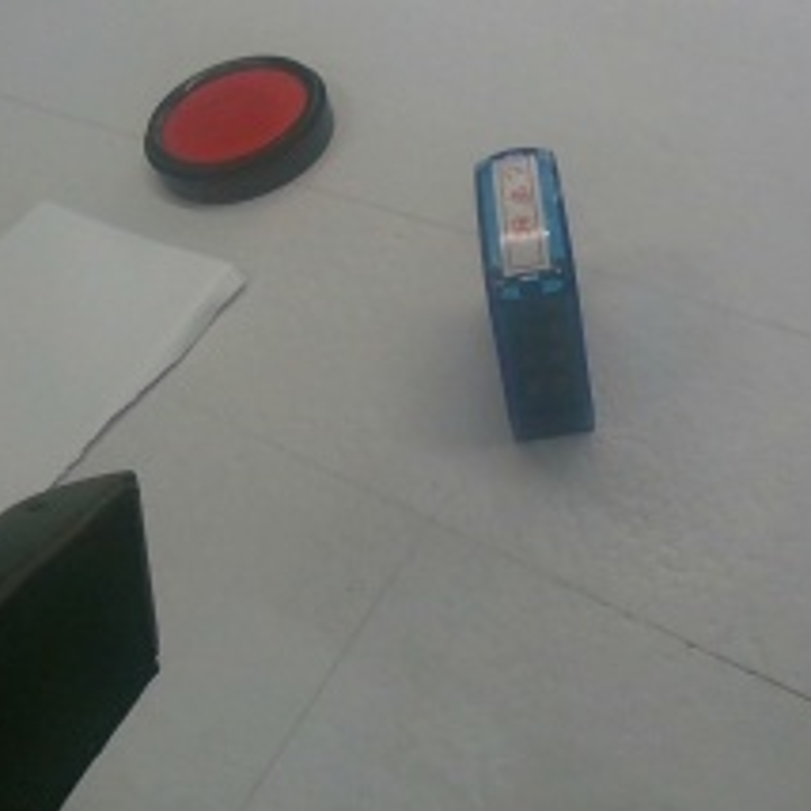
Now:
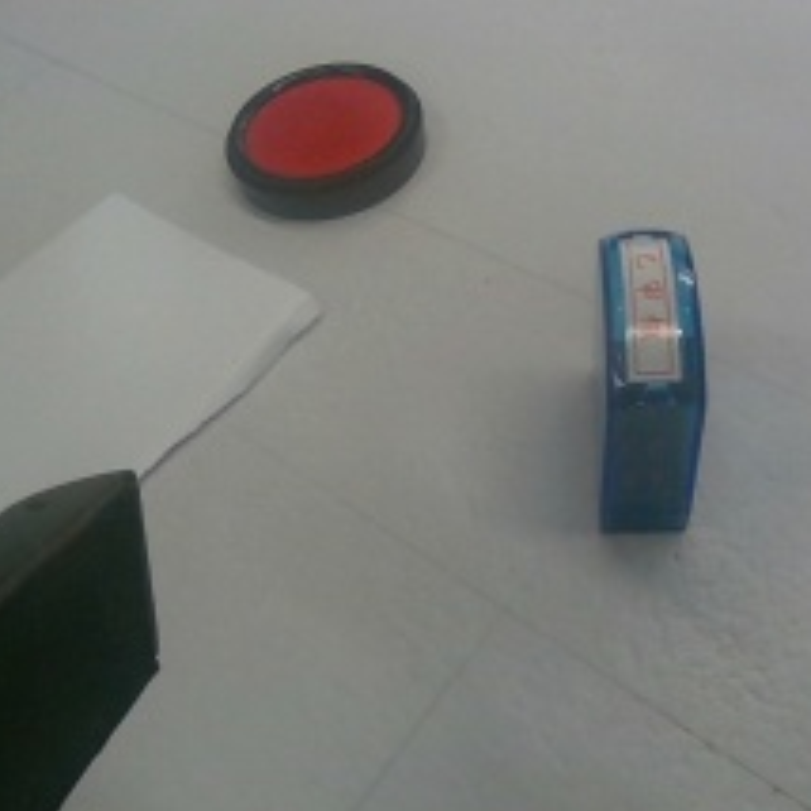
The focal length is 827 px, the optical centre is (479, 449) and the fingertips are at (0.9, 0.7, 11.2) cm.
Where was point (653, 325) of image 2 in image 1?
[522, 227]
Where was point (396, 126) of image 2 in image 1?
[302, 106]
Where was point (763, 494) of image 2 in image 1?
[663, 390]
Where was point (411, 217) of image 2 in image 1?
[324, 188]
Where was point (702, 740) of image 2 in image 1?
[620, 611]
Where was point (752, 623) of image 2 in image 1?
[659, 503]
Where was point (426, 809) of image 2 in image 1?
[368, 703]
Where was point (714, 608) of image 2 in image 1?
[624, 494]
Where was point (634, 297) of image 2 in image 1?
[505, 205]
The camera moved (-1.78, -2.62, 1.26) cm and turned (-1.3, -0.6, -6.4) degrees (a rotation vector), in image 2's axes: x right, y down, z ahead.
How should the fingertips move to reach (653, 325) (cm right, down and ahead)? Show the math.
Match in image 1: (522, 227)
Lens distortion: small
With the camera's turn undone = (522, 227) rotated by (1.3, 0.6, 6.4) degrees = (557, 213)
Parallax in y = 213 - 325 = -112 px
Pixels from centre = 213 - 449 = -236 px
Depth = (focal length × move down - pixels from centre × move ahead) / parallax = (827 × (-2.62) - (-236) × 1.26) / (-112) = (-2166.74 - (-297.36)) / (-112) = -1869.38 / (-112) = 16.7 cm
Right of the camera = (x - centre x) × depth / focal length = (653 - 479) × 16.7 / 827 = 3.5 cm
Down from the camera = (y - centre y) × depth / focal length = (325 - 449) × 16.7 / 827 = -2.5 cm
Offset = (right, down, depth) - fingertips = (3.5, -2.5, 16.7) - (0.9, 0.7, 11.2) = (2.6, -3.2, 5.5) cm
Between the fingers? no
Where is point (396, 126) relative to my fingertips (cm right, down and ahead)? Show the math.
Match in image 1: (302, 106)
Lens distortion: small
With the camera's turn undone = (302, 106) rotated by (1.3, 0.6, 6.4) degrees = (350, 67)
Parallax in y = 67 - 126 = -59 px
Pixels from centre = 67 - 449 = -382 px
Depth = (focal length × move down - pixels from centre × move ahead) / parallax = (827 × (-2.62) - (-382) × 1.26) / (-59) = (-2166.74 - (-481.32)) / (-59) = -1685.42 / (-59) = 28.6 cm
Right of the camera = (x - centre x) × depth / focal length = (396 - 479) × 28.6 / 827 = -2.9 cm
Down from the camera = (y - centre y) × depth / focal length = (126 - 449) × 28.6 / 827 = -11.2 cm
Offset = (right, down, depth) - fingertips = (-2.9, -11.2, 28.6) - (0.9, 0.7, 11.2) = (-3.8, -11.9, 17.4) cm
Between the fingers? no
